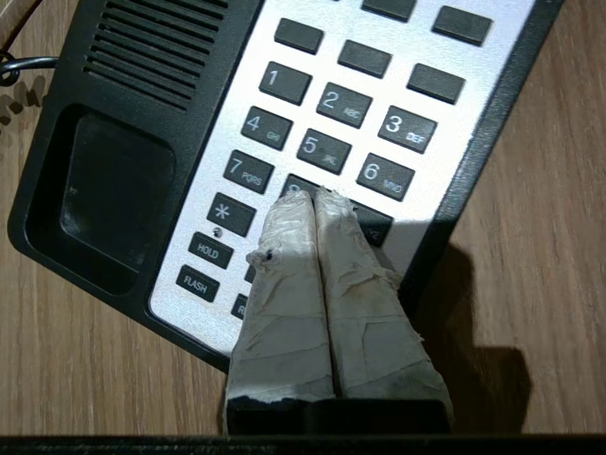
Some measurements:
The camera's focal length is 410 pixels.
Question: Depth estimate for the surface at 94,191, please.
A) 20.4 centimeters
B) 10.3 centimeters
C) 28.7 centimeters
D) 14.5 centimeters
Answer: D) 14.5 centimeters

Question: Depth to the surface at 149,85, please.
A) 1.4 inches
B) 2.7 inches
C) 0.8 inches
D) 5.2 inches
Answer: D) 5.2 inches

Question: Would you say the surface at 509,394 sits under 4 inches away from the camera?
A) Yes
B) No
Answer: B) No

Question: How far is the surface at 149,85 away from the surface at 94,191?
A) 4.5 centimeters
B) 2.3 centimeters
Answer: A) 4.5 centimeters

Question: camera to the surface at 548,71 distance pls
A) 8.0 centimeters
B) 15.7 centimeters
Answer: B) 15.7 centimeters

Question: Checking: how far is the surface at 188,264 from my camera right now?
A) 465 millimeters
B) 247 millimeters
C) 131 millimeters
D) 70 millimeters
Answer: C) 131 millimeters

